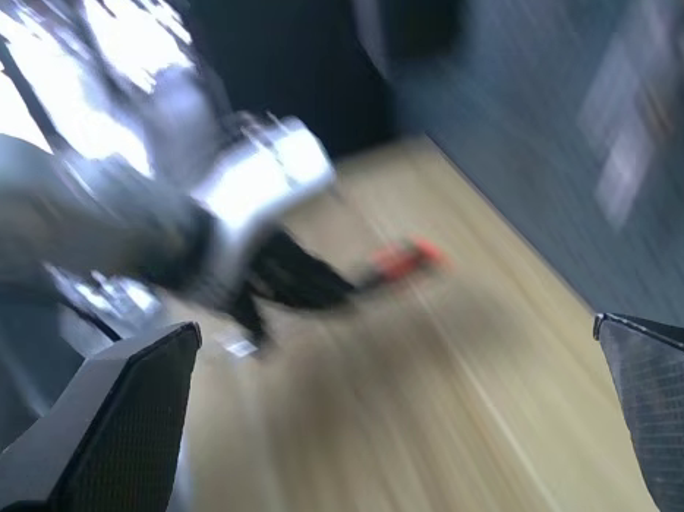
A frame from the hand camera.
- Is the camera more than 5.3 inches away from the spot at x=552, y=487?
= yes
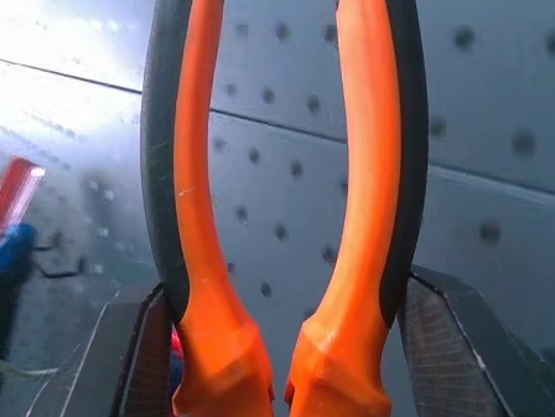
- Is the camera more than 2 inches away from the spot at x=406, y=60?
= yes
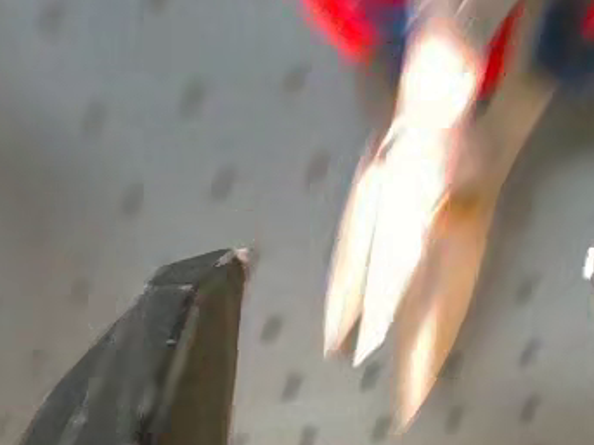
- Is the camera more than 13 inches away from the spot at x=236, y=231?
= no
